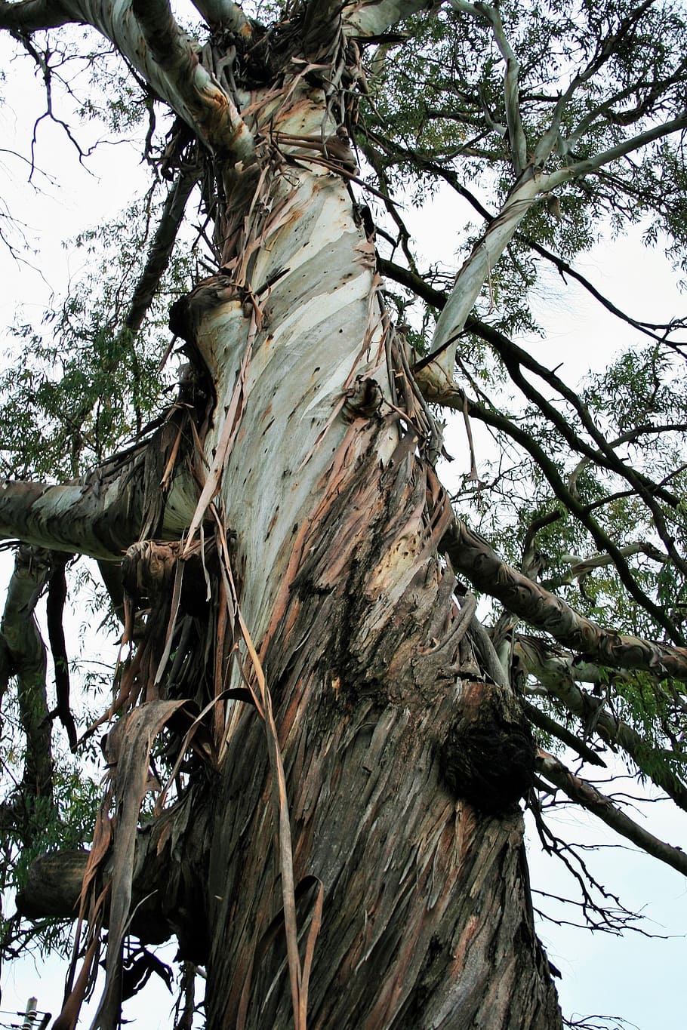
Does the knot on trunk located at 488,750 have a width larger than 0.4 ft? Return JSON. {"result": true}
What depth does the camera see the thick branch located at 150,880 at? Use feet. Return JSON. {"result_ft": 10.9}
i need the depth for the knot on trunk located at 488,750
Use feet. Return JSON. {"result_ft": 10.1}
